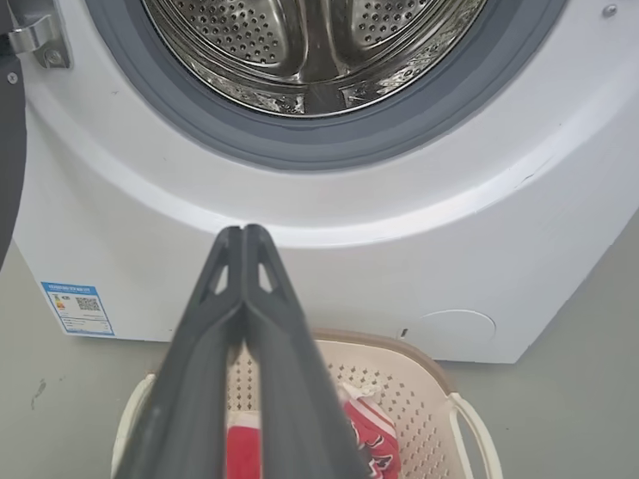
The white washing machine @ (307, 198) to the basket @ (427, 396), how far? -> 23.5 cm
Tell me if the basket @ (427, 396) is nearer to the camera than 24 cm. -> no
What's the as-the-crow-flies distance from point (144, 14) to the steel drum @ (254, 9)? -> 35.4 cm
